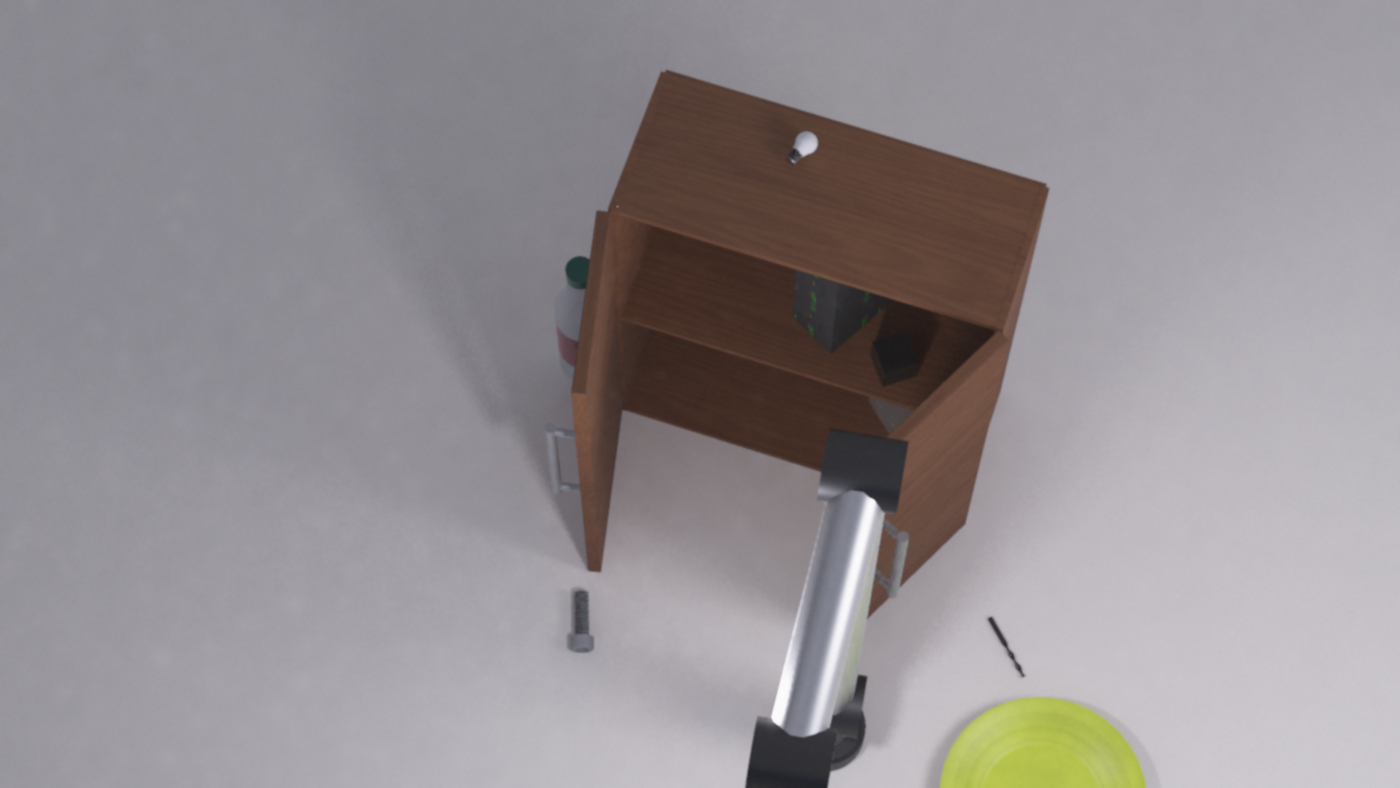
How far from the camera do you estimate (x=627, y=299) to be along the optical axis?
310.7 cm

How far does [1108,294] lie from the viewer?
3.388m

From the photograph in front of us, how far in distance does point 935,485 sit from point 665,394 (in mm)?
416

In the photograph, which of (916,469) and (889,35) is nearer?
(916,469)

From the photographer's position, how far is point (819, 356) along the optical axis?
308.5 cm

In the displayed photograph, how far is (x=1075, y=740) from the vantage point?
3.185 meters

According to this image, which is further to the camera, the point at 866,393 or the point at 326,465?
the point at 326,465

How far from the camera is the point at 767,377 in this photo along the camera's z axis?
334.1 cm

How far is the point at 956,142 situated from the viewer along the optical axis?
3459mm

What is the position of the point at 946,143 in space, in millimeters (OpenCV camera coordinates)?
(277, -281, 3459)

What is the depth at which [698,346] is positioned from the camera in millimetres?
3355

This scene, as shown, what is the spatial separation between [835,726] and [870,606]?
184mm

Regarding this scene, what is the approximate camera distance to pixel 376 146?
3.456 m

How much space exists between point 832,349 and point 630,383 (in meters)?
0.309

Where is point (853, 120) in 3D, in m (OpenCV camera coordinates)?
(0.173, -0.308, 3.469)

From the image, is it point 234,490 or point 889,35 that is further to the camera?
point 889,35

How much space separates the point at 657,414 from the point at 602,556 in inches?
6.86
